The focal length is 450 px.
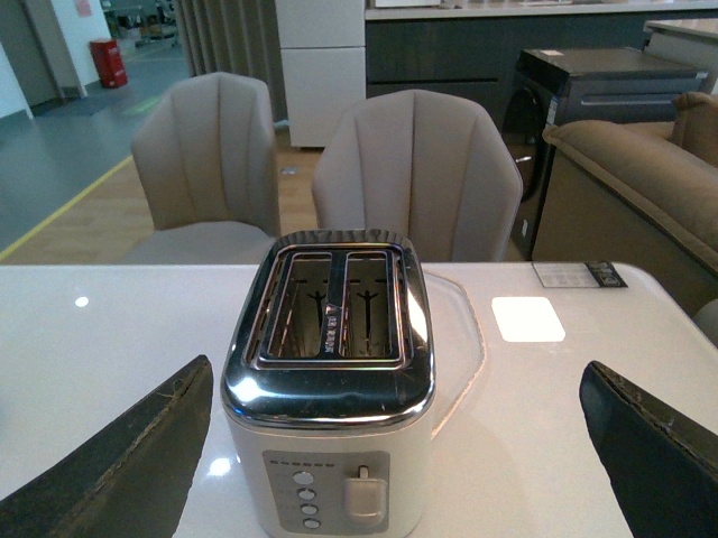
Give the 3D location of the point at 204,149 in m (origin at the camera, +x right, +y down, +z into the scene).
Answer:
(-0.485, -0.392, 1.400)

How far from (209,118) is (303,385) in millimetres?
1267

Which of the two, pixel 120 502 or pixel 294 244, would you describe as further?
pixel 294 244

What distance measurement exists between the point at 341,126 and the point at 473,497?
88.3 centimetres

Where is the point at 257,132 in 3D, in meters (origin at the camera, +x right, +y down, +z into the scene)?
(-0.299, -0.417, 1.313)

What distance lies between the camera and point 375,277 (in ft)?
1.462

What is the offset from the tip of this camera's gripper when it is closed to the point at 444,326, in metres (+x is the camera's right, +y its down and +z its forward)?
(0.113, 0.052, 0.529)

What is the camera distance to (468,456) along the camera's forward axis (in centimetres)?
46.0

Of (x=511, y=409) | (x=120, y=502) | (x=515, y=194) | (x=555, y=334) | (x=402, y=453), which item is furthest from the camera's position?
(x=515, y=194)

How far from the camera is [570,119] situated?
1784 millimetres

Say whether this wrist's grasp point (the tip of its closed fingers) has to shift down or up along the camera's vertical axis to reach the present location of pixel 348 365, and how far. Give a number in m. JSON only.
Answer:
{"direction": "down", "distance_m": 0.041}

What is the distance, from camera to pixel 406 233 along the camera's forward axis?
120.4 centimetres

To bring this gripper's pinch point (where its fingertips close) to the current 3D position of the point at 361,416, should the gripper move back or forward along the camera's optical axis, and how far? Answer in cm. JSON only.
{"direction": "forward", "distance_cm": 17.5}

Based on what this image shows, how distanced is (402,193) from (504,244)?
0.285m

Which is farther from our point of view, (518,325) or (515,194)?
(515,194)

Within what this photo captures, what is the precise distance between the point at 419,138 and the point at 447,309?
0.582 m

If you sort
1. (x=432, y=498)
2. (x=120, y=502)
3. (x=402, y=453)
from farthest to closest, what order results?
(x=432, y=498)
(x=402, y=453)
(x=120, y=502)

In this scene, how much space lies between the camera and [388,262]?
0.421 metres

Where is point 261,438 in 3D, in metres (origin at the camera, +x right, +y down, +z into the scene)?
(-0.062, 0.105, 0.283)

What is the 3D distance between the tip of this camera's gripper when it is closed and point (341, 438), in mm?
195

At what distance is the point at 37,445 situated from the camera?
1.576 ft

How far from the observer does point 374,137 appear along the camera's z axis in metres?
1.087

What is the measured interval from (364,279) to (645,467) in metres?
0.372

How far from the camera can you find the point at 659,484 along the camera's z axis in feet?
0.253

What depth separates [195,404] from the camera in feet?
0.293

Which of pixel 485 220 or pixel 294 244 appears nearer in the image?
pixel 294 244

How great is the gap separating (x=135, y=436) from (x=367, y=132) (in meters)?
1.079
